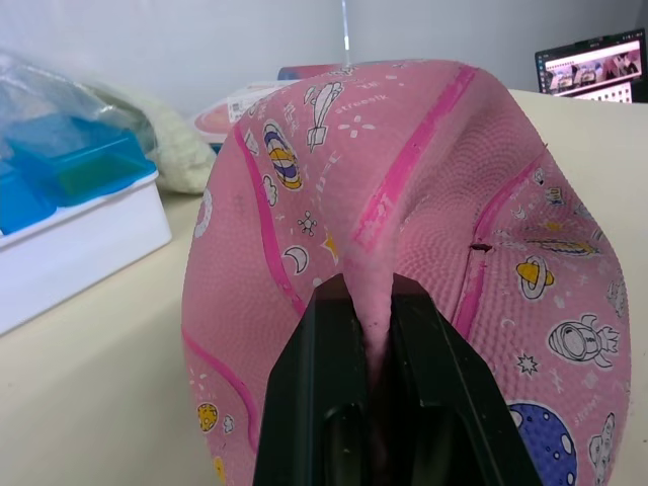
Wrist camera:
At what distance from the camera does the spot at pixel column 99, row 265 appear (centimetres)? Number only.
31.2
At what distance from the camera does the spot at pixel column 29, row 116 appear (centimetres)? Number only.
32.5
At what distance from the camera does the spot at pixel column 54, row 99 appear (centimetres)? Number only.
32.9
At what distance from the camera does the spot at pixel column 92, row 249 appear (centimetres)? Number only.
30.4
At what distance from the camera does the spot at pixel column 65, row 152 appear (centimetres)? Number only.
29.7
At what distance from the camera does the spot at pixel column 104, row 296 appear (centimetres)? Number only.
30.6
